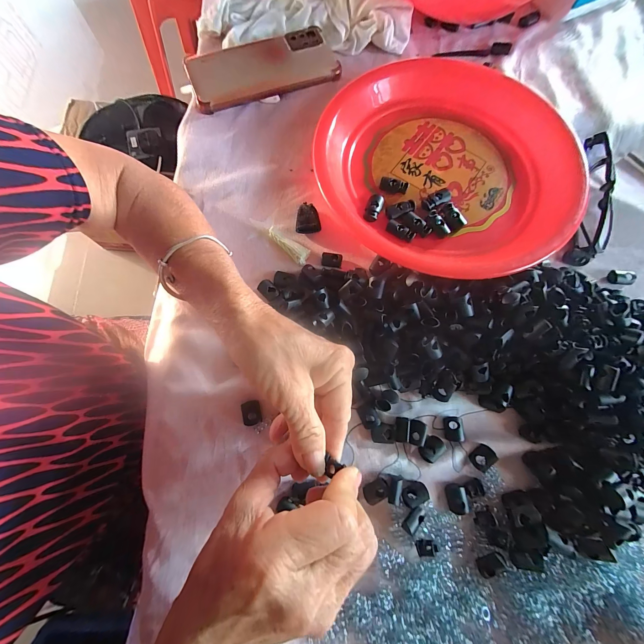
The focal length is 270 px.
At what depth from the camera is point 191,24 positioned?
645mm

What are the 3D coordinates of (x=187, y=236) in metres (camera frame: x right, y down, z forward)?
(-0.104, -0.066, 0.212)

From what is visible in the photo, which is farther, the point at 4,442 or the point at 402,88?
the point at 402,88

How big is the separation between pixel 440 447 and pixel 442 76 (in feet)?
1.283

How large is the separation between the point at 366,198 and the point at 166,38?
0.849 m

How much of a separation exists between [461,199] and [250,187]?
21.5 centimetres

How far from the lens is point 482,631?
198 mm

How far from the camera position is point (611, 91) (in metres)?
0.340

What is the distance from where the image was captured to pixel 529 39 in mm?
344

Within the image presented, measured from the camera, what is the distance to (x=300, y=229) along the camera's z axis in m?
0.270

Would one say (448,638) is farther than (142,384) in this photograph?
No

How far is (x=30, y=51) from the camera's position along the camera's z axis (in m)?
1.499

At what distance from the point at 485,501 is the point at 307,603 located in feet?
0.559

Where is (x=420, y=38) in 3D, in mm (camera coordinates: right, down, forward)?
(126, -361, 348)

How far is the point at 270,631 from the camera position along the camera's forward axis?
0.126m

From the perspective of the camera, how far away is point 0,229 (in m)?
0.173

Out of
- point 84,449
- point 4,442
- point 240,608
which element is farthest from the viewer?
point 84,449

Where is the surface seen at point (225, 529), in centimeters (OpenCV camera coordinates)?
(-5.5, 11.8, 15.5)

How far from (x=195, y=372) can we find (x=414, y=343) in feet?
0.635

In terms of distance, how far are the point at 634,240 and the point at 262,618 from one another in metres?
0.444

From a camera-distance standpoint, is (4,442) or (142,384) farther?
(142,384)

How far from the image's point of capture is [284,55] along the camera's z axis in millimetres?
314

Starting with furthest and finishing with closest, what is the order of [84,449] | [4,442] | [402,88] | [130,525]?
[130,525], [402,88], [84,449], [4,442]
